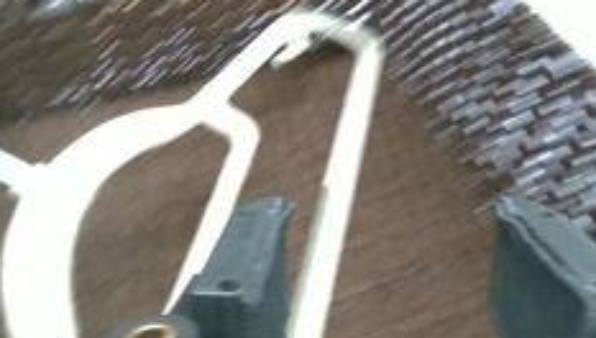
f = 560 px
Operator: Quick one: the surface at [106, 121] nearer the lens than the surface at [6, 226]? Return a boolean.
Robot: false
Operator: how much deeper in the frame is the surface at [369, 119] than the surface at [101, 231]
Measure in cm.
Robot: 4.6 centimeters
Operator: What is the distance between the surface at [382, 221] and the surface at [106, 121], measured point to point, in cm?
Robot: 18.1 centimeters
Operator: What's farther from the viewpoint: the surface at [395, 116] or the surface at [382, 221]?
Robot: the surface at [395, 116]
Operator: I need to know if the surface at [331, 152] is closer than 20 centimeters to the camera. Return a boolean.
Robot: false
